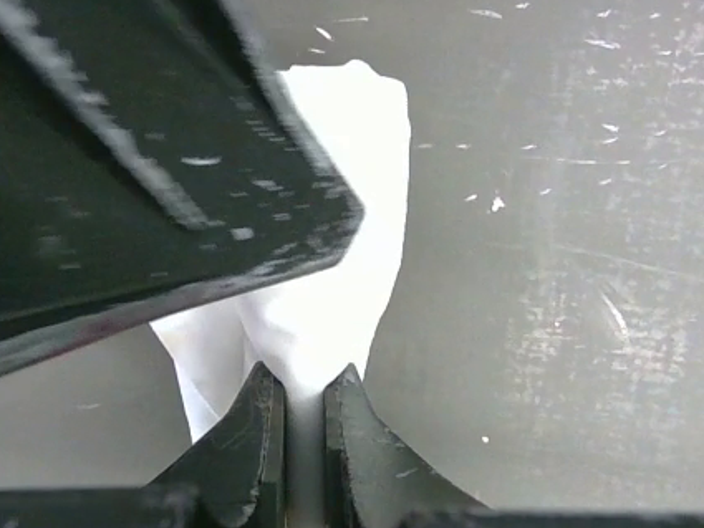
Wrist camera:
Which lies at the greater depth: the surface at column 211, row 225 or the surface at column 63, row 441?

the surface at column 63, row 441

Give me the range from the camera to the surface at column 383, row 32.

about 6.1 in

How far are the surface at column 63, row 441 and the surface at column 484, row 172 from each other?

about 5.1 in

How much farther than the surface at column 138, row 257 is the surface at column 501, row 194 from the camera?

about 2.9 in

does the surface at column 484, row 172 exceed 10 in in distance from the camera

nope

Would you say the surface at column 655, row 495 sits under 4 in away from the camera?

nope

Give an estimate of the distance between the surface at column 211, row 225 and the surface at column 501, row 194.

about 3.4 in

